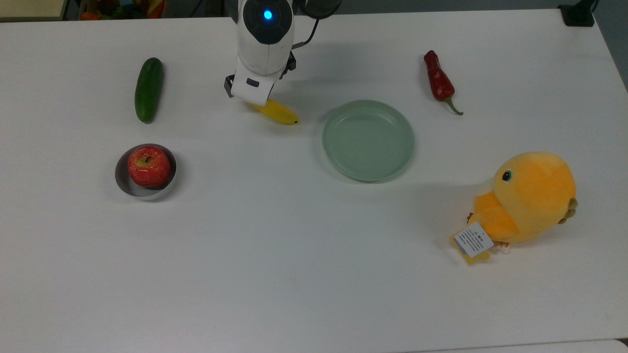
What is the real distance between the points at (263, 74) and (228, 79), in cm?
13.2
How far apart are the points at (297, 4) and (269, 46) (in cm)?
10.3
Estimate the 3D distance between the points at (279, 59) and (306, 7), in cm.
9.4
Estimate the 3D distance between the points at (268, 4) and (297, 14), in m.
0.10
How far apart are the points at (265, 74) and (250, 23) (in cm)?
13.4
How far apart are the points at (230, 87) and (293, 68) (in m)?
0.14
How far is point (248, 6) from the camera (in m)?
0.61
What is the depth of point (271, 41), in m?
0.62
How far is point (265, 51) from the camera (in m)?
0.64
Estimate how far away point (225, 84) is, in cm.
87.7
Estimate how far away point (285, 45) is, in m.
0.63
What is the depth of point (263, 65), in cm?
69.2
